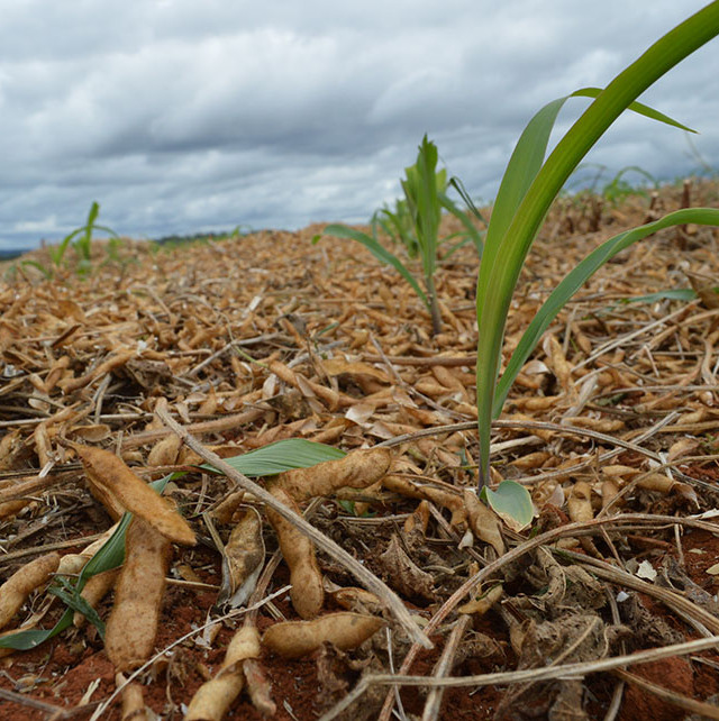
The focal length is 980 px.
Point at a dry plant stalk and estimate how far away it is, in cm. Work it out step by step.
Pixel: (303, 529)
Edge pixels: (155, 408), (431, 644)
Size in the image = √((431 − 155)² + (644 − 408)²) = 363 px
Physical size ≈ 10.3 cm
Depth = focal length × physical size / size in the image = 980 × 10.3 / 363 = 27.8 cm
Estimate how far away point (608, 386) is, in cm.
50.0
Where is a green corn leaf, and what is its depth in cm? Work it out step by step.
Pixel: (281, 457)
Edge pixels: (201, 467), (343, 450)
Size in the image = √((343 − 201)² + (467 − 450)²) = 143 px
Physical size ≈ 4.9 cm
Depth = focal length × physical size / size in the image = 980 × 4.9 / 143 = 33.6 cm
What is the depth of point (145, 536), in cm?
30.3
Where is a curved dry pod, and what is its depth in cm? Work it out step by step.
Pixel: (320, 633)
Edge pixels: (262, 642), (383, 623)
Size in the image = √((383 − 262)² + (642 − 623)²) = 122 px
Physical size ≈ 3.5 cm
Depth = focal length × physical size / size in the image = 980 × 3.5 / 122 = 28.1 cm
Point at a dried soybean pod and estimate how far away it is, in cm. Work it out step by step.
Pixel: (137, 596)
Edge pixels: (123, 672), (149, 525)
Size in the image = √((149 − 123)² + (672 − 525)²) = 149 px
Physical size ≈ 4.4 cm
Depth = focal length × physical size / size in the image = 980 × 4.4 / 149 = 28.9 cm
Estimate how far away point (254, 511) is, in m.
0.33
